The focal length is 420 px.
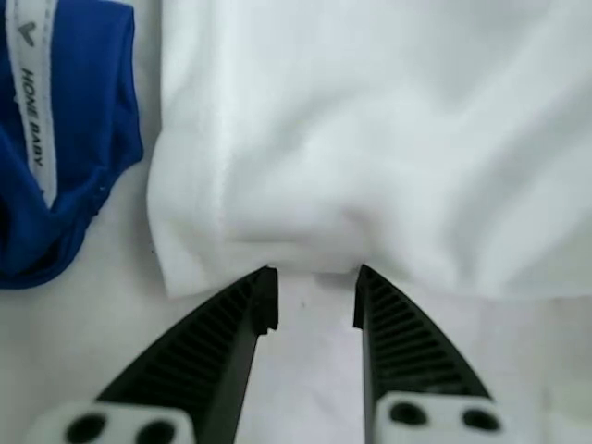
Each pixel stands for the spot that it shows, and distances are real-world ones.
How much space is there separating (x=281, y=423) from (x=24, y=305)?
100 mm

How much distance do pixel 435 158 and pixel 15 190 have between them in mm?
117

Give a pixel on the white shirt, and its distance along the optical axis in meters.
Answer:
(369, 139), 0.123 meters

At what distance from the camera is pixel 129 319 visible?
14.6 cm

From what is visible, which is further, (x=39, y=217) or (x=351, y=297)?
(x=351, y=297)

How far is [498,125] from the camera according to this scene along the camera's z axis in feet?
0.408

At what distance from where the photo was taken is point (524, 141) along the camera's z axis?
4.90 inches

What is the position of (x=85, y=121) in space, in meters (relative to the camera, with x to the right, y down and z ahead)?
(-0.060, -0.029, 0.119)

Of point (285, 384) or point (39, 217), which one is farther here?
point (285, 384)

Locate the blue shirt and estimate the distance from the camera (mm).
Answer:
(65, 139), 120 mm

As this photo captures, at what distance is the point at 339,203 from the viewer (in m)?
0.123

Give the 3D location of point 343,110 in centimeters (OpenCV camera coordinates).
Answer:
(1.4, -3.3, 12.2)

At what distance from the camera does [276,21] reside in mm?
121

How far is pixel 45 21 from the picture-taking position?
0.351ft

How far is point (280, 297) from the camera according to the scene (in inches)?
5.46

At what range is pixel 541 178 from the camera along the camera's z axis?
0.125 metres

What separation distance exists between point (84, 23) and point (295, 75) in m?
0.058

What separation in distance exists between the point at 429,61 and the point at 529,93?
0.030m
